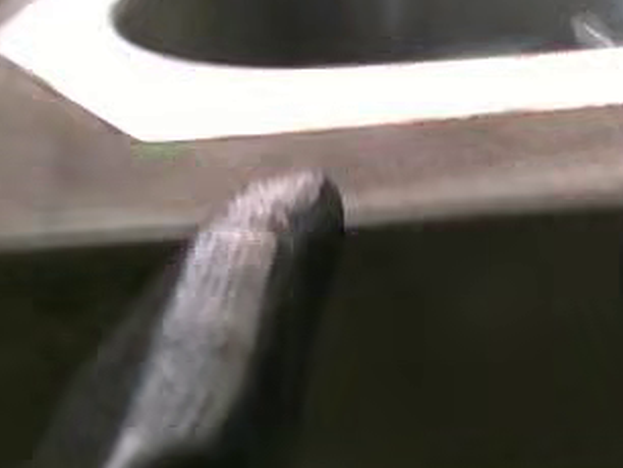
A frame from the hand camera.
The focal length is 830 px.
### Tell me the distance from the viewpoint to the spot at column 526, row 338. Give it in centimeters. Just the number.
15.4

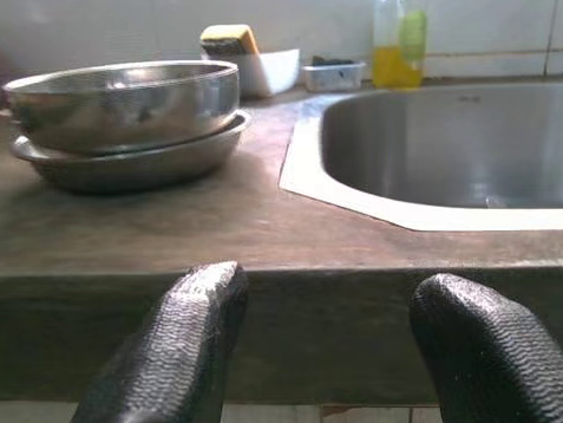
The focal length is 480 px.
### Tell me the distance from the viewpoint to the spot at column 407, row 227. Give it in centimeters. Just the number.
23.9

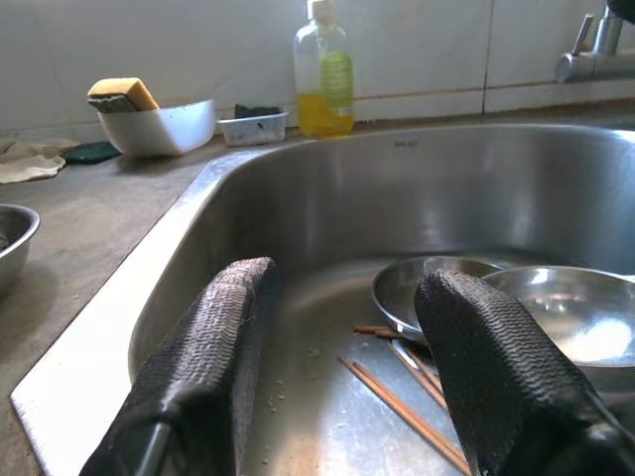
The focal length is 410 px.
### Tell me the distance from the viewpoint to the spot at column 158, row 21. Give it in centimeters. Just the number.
50.6

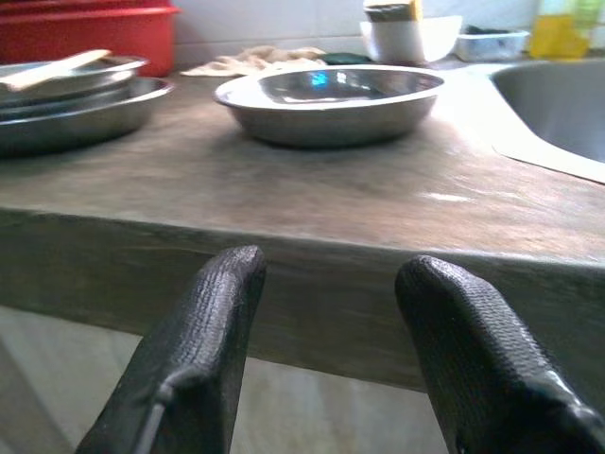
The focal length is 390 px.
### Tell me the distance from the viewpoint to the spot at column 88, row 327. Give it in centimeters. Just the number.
27.1

